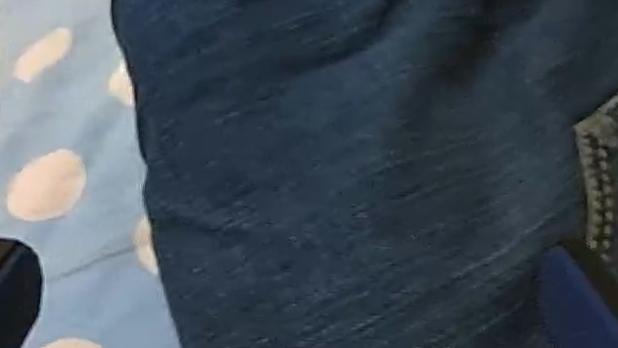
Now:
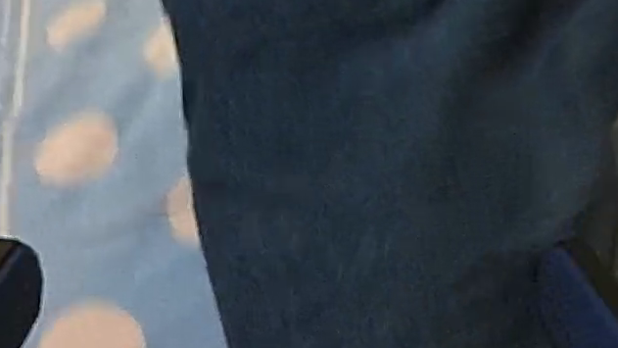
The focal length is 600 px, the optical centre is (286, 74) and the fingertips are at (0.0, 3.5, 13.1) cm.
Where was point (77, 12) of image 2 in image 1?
[43, 44]
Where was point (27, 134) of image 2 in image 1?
[0, 172]
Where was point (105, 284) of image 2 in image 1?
[76, 319]
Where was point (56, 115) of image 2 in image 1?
[26, 151]
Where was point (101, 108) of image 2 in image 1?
[68, 142]
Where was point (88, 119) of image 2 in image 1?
[56, 153]
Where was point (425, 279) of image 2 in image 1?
[380, 308]
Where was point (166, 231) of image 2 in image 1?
[133, 266]
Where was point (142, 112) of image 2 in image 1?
[107, 144]
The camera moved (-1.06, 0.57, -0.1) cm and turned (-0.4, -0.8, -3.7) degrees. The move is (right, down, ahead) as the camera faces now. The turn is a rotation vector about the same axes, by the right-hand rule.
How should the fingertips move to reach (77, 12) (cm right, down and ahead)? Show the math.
In image 1: (43, 44)
Lens distortion: too large to triangulate
Depth ≈ 25.6 cm
Right of the camera ≈ -9.3 cm
Down from the camera ≈ -2.8 cm
Offset = (right, down, depth) - fingertips = (-9.3, -2.8, 25.6) - (0.0, 3.5, 13.1) = (-9.3, -6.3, 12.5) cm
Between the fingers? no
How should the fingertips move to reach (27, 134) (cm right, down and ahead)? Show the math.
In image 1: (0, 172)
Lens distortion: too large to triangulate
Depth ≈ 20.4 cm
Right of the camera ≈ -9.4 cm
Down from the camera ≈ 2.2 cm
Offset = (right, down, depth) - fingertips = (-9.4, 2.2, 20.4) - (0.0, 3.5, 13.1) = (-9.4, -1.3, 7.3) cm
Between the fingers? no
